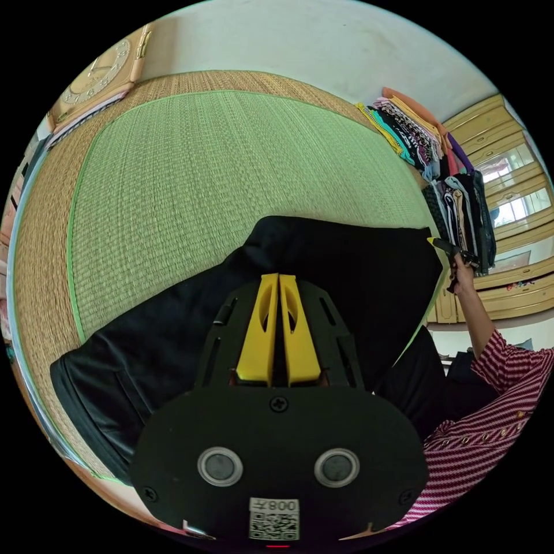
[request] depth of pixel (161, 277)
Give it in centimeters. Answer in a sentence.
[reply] The depth is 14 centimeters.
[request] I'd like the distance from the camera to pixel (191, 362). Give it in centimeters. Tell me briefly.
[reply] Depth: 13 centimeters.
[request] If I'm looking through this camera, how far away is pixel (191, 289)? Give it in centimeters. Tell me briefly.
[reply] Estimated at 14 centimeters.
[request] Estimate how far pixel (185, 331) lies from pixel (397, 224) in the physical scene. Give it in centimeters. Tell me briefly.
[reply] Approximately 46 centimeters.
